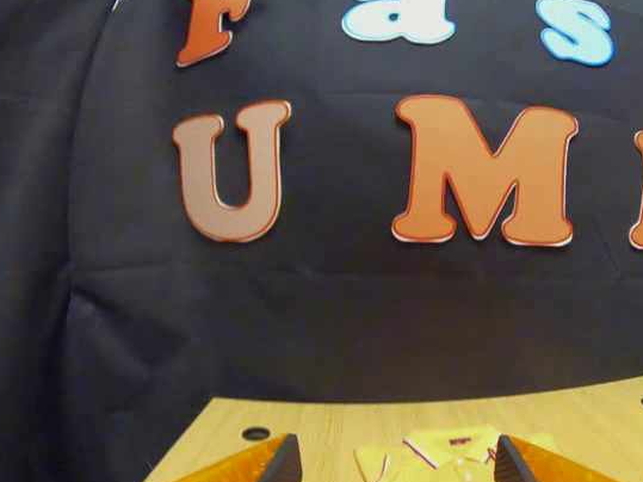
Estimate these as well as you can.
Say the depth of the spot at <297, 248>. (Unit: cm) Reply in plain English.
The spot at <297, 248> lies at roughly 74.4 centimeters from the camera.
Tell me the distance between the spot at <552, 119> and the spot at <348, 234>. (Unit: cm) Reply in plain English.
The spot at <552, 119> and the spot at <348, 234> sit about 49.3 centimeters from each other.
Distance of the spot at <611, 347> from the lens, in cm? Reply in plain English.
In camera coordinates, the spot at <611, 347> has a depth of 64.7 centimeters.
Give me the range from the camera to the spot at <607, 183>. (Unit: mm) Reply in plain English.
The distance between the lens and the spot at <607, 183> is 621 millimeters.
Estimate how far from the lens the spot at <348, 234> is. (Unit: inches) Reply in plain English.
From the viewpoint of this photo, the spot at <348, 234> is 28.6 inches away.
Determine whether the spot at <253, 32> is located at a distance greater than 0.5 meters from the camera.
yep
